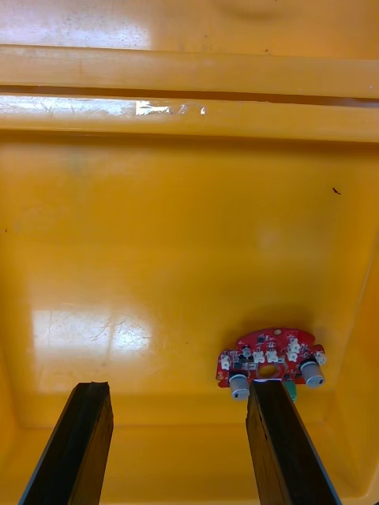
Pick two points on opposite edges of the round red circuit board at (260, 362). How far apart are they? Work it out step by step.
True span ≈ 9.3 cm
Endpoints: (216, 370), (325, 352)
Span in the image = √((325 - 216)² + (370 - 352)²) = 110 px
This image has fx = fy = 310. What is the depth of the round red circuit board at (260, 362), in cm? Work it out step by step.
Depth = focal length · true span / span in the image = 310 · 9.3 / 110 = 26.2 cm
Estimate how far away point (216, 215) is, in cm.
22.3
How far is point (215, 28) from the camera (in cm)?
18.3
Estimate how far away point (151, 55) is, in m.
0.133
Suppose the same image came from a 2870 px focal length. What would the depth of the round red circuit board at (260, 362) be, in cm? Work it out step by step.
Depth = focal length · true span / span in the image = 2870 · 9.3 / 110 = 242.6 cm
